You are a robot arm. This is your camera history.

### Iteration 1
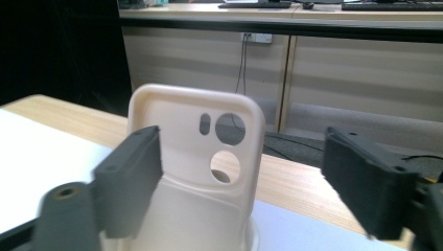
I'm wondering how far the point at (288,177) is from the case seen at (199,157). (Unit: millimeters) About 197 mm.
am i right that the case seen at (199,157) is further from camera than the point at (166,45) no
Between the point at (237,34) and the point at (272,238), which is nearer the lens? The point at (272,238), it seems.
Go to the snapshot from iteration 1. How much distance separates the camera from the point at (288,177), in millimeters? About 294 mm from the camera.
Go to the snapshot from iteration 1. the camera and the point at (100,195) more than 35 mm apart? yes

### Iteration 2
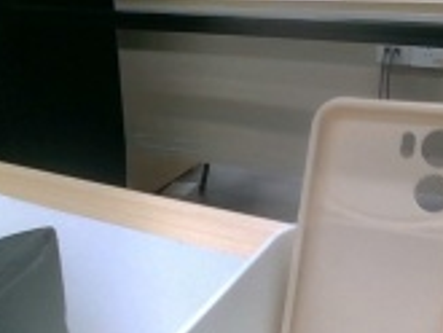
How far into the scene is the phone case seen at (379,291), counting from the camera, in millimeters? I'd estimate 269 mm.
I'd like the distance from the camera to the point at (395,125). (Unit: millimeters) The camera is 273 mm from the point at (395,125).
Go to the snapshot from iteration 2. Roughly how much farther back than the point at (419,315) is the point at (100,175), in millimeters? By about 1350 mm.
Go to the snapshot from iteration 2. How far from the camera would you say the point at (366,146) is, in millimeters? About 278 mm.
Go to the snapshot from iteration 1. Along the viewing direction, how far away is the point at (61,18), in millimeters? About 1217 mm.
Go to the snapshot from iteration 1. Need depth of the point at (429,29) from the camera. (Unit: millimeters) About 668 mm.
